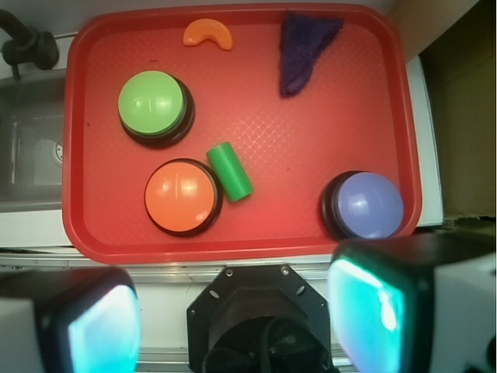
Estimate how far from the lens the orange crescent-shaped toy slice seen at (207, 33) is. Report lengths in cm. 31.0 cm
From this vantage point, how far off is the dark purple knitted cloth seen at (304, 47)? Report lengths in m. 0.307 m
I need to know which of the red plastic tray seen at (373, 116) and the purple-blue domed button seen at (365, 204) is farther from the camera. The red plastic tray
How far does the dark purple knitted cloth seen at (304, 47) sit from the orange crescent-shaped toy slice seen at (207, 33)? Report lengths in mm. 120 mm
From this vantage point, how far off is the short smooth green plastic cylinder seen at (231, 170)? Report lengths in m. 0.274 m
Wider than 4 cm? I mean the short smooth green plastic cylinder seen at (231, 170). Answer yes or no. No
